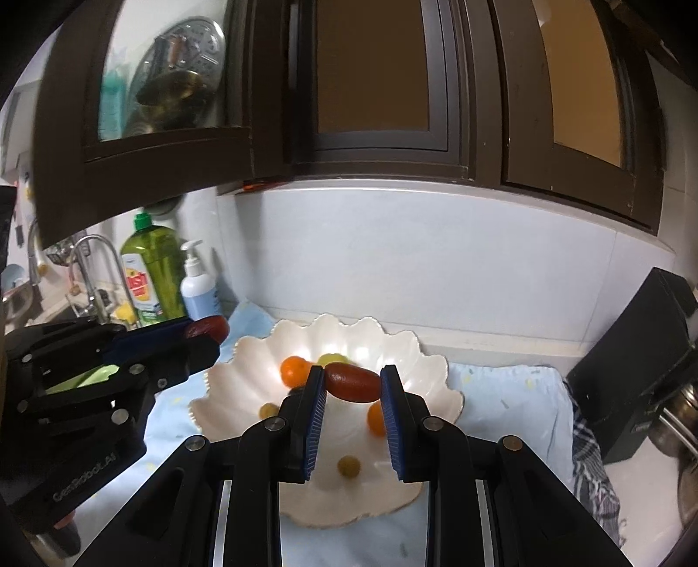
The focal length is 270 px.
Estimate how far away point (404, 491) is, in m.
0.172
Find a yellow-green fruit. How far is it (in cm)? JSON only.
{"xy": [349, 467], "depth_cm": 22.1}
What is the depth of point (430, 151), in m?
0.382
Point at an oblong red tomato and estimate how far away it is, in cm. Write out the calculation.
Location: (354, 384)
Endpoints: (350, 402), (353, 364)
Size in the image = sqrt((353 - 350)^2 + (402 - 364)^2) = 38 px
True size ≈ 1.7 cm
Depth = focal length * true size / size in the image = 270 * 1.7 / 38 = 12.1 cm
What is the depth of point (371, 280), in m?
0.358
